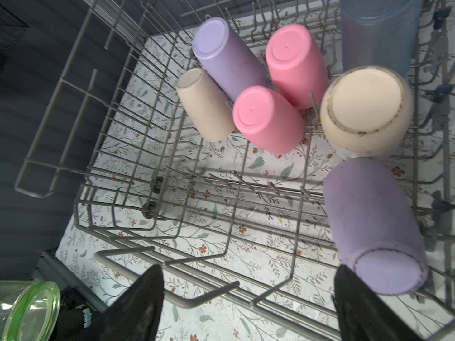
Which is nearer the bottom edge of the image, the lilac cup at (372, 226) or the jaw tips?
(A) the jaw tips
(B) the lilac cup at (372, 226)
(A)
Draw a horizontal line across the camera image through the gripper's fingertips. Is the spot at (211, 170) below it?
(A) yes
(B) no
(B)
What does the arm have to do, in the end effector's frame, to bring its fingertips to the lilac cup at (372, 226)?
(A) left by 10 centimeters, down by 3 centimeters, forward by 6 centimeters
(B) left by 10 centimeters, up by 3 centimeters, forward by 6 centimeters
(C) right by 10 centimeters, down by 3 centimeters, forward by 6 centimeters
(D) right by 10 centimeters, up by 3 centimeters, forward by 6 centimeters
(C)
